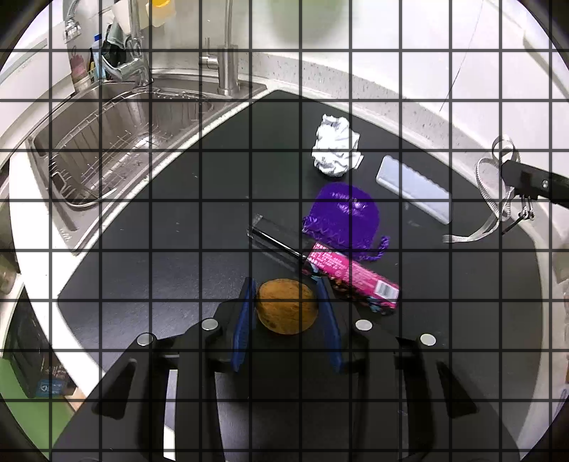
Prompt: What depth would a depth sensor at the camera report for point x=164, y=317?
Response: About 0.134 m

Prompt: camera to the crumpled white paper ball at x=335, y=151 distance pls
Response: About 0.193 m

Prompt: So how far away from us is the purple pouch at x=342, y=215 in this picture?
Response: About 0.192 m

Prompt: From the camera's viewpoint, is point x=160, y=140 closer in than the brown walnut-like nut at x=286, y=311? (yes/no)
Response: No

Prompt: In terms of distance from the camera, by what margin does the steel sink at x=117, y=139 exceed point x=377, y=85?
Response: About 0.090 m

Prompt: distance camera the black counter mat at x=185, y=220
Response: About 0.178 m

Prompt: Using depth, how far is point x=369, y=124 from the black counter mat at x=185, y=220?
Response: About 0.309 m

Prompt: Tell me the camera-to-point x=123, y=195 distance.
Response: About 0.186 m

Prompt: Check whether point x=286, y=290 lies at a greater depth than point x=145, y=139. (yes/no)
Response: No

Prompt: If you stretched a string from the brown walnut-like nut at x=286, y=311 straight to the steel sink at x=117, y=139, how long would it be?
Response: About 0.556 m

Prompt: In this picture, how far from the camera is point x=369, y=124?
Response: About 0.309 m

